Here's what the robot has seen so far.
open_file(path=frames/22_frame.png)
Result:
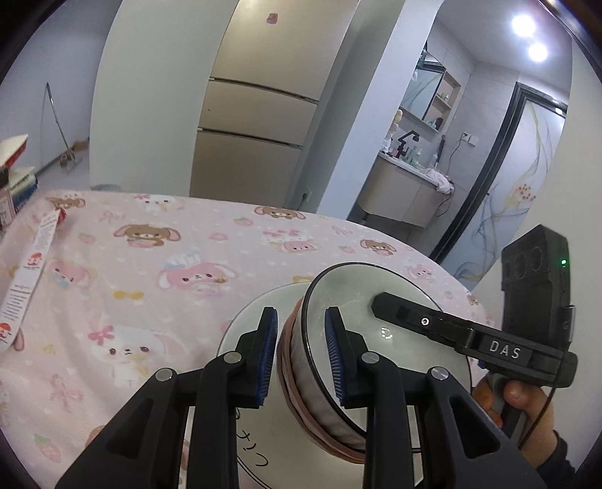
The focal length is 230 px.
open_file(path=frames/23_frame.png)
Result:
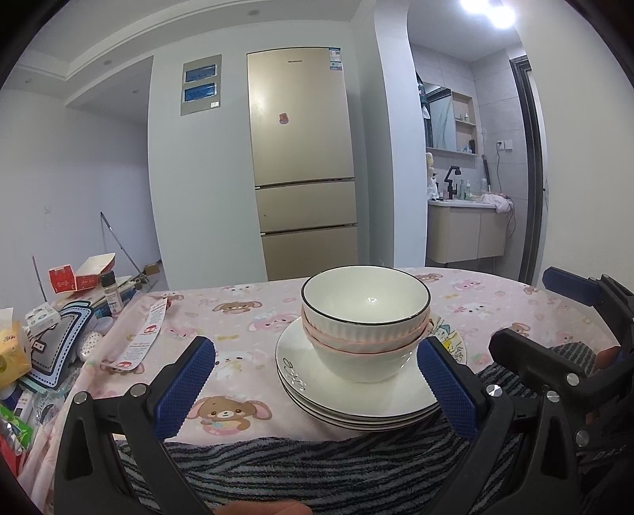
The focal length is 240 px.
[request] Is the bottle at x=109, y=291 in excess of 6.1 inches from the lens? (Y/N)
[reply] Y
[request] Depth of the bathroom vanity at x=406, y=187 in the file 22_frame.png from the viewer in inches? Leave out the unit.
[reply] 58.5
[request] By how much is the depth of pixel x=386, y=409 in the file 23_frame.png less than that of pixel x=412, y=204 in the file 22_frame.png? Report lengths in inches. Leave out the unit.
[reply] 56.4
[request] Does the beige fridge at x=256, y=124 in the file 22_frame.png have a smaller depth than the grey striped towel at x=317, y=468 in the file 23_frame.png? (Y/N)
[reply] N
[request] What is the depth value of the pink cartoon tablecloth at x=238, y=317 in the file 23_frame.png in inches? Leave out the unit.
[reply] 16.5
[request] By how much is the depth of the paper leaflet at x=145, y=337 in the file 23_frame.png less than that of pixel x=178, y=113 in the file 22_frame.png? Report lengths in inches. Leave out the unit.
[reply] 26.6
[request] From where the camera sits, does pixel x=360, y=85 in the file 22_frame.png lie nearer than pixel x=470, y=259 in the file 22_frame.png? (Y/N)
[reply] Y
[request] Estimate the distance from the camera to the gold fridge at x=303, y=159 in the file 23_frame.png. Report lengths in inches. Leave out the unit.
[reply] 45.8
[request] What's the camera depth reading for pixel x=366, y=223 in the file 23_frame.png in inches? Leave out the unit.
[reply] 73.6
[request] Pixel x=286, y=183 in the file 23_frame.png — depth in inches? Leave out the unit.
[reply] 47.1
